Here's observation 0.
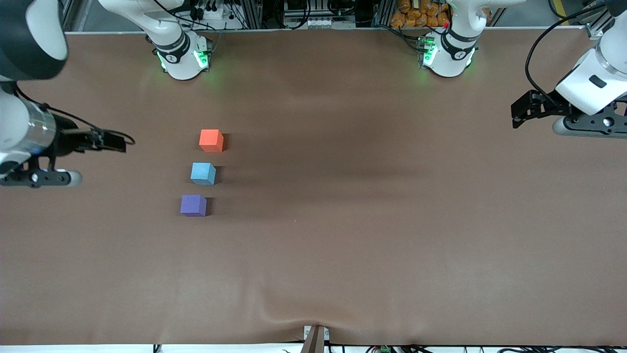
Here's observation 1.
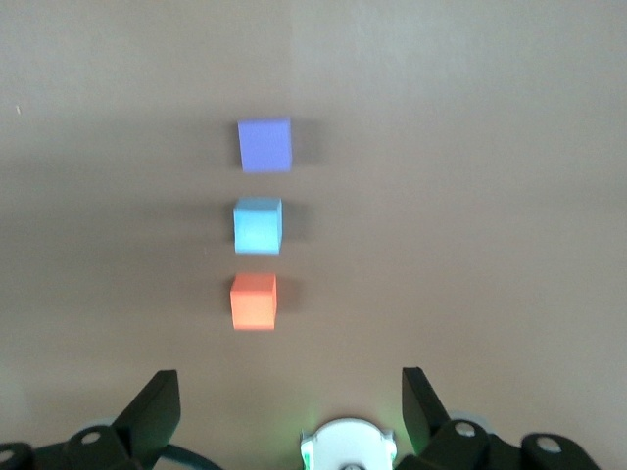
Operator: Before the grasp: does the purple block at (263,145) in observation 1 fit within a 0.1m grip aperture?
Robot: Yep.
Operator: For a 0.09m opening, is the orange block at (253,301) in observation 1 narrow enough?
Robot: Yep.
